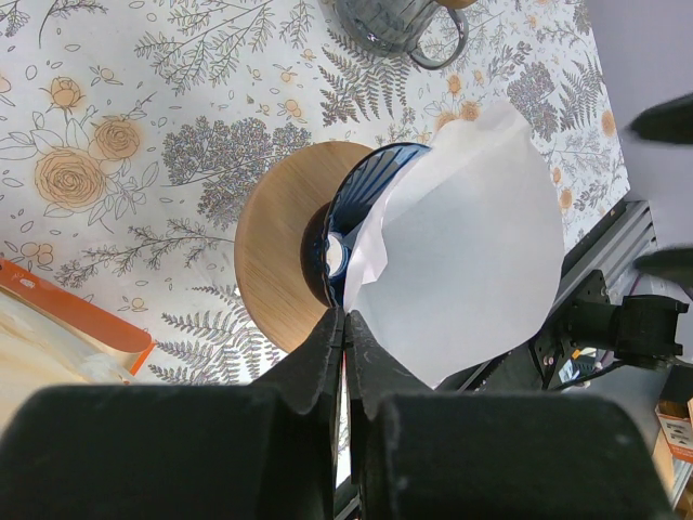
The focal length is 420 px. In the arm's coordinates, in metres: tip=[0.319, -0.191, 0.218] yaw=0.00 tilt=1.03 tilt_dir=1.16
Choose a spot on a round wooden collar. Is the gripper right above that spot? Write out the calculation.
Round wooden collar: at (301, 183)
Going straight down, the gripper lands at: (271, 307)
Offset right in the picture ≈ 0.013 m
Offset up in the picture ≈ 0.061 m
Picture right, in the arm's axes = (cos(yaw), sin(yaw)) = (cos(0.00), sin(0.00)) = (1.000, 0.000)
Picture up, in the arm's axes = (-sin(yaw), cos(yaw)) = (0.000, 1.000)
Move = offset right × picture right + offset up × picture up = 0.013 × (1.000, 0.000) + 0.061 × (0.000, 1.000) = (0.013, 0.061) m
New position = tip + move = (0.319, -0.191) + (0.013, 0.061) = (0.332, -0.130) m
Distance to move = √(0.013² + 0.061²) = 0.062 m
Lined up (within 0.02 m)? 0.062 ≥ 0.02, so no
